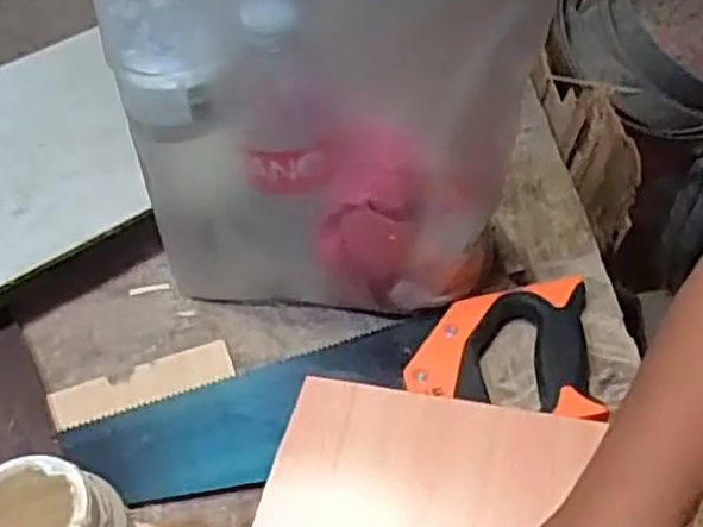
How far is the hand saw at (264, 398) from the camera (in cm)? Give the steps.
Opposite edges: (63, 450), (588, 346)
Real size: about 36.2 cm
Size in the image = sqrt((588 - 63)^2 + (450 - 346)^2) = 535 px
Focal length: about 800 px
Depth = focal length * real size / size in the image = 800 * 36.2 / 535 = 54.1 cm
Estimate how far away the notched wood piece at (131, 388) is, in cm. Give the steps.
Opposite edges: (51, 413), (231, 356)
Real size: about 13.3 cm
Size in the image = sqrt((231 - 51)^2 + (413 - 356)^2) = 189 px
Depth = focal length * real size / size in the image = 800 * 13.3 / 189 = 56.3 cm
